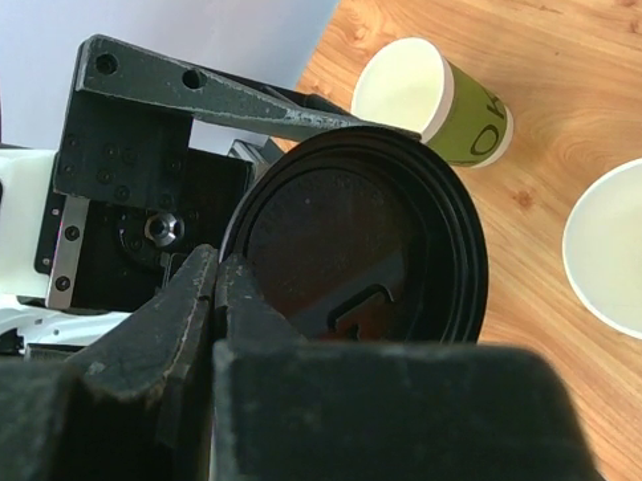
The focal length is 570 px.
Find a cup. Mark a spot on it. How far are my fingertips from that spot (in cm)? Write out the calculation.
Where the fingertips would meet: pixel (219, 259), depth ~ 14.9 cm
Cup: pixel (418, 94), depth ~ 40.5 cm
Forward = object depth - fingertip depth = 40.5 - 14.9 = 25.6 cm
Right of the fingertips ~ 13.1 cm
Down from the fingertips ~ -8.6 cm
Total distance = sqrt(forward**2 + right**2 + down**2) = sqrt(25.6**2 + 13.1**2 + (-8.6)**2) = 30.0 cm
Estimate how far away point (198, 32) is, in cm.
70.5
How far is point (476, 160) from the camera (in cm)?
45.3
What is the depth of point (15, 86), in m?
0.66
